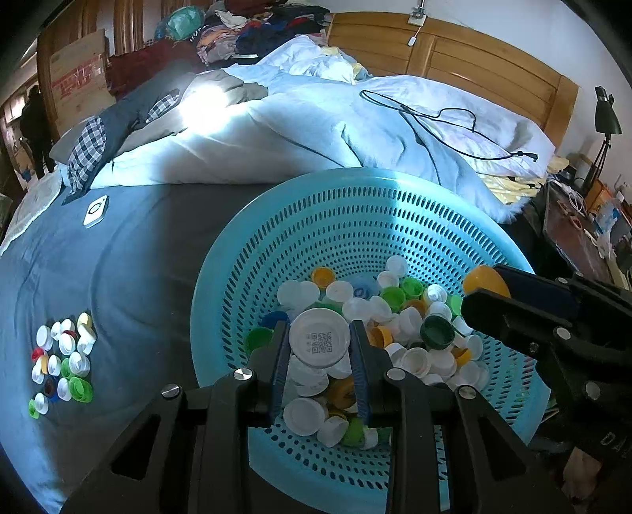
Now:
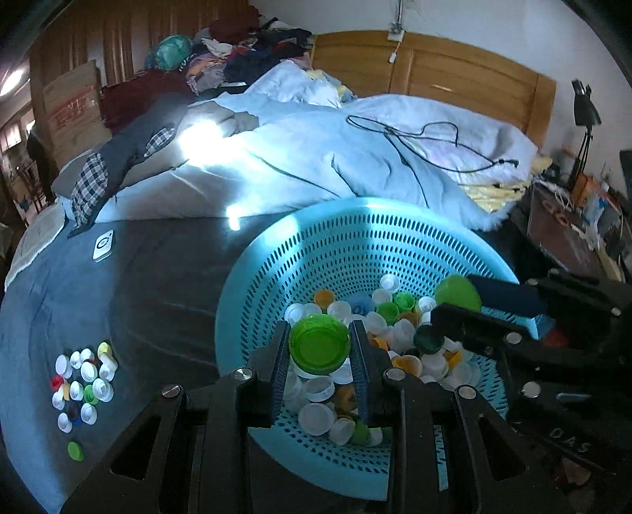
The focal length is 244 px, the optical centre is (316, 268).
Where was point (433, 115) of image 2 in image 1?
[451, 100]
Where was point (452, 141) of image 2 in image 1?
[469, 128]
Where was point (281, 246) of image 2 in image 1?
[278, 213]
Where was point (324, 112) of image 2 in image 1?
[337, 85]
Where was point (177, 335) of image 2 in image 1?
[159, 308]
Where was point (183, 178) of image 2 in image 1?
[183, 144]
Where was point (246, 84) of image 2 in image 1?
[258, 56]
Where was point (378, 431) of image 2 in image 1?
[373, 432]
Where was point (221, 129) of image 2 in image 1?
[227, 96]
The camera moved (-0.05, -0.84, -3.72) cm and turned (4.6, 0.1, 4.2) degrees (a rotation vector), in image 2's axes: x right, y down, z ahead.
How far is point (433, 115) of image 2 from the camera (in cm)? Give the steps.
Match in image 1: (451, 100)
Lens distortion: too large to triangulate
Depth ≈ 67.7 cm
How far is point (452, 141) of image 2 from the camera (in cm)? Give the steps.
Match in image 1: (469, 128)
Lens distortion: too large to triangulate
Depth ≈ 60.1 cm
